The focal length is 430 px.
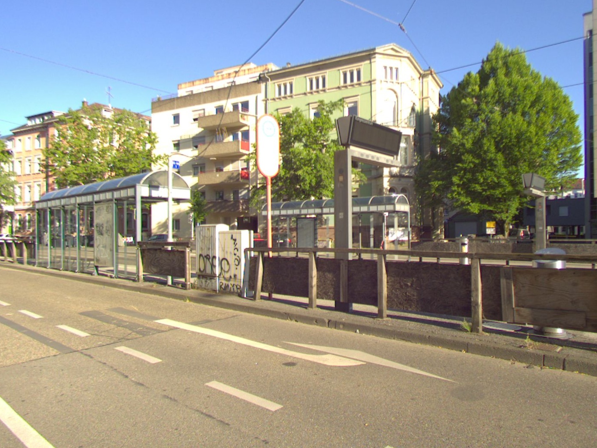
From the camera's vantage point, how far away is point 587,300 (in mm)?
4648

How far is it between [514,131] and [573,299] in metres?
25.8

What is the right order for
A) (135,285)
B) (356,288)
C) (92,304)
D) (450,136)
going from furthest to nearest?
(450,136) > (135,285) > (92,304) > (356,288)

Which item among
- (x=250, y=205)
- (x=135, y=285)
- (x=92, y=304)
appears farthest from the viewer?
(x=250, y=205)

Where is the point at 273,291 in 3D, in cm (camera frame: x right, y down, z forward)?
(-45, 124, 812)

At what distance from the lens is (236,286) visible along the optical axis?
8870 mm

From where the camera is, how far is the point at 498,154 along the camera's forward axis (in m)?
27.4

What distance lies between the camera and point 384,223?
66.0ft

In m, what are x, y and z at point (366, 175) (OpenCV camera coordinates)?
(5.69, -3.91, 35.81)

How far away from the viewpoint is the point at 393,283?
635cm

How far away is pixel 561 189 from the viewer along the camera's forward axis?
108ft

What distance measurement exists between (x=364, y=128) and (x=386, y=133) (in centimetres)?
65

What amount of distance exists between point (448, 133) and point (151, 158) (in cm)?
2920

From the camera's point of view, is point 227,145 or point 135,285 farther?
point 227,145

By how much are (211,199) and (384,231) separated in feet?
89.4

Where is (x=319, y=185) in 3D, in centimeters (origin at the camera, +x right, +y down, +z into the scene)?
(167, -297, 3437)

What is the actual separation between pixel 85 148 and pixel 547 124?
1655 inches

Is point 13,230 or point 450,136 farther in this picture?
point 13,230

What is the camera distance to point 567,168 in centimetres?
3104

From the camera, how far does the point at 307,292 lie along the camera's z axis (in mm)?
7539

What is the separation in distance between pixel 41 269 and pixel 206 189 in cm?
2808

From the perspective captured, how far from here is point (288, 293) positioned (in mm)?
7852

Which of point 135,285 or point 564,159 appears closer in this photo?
point 135,285
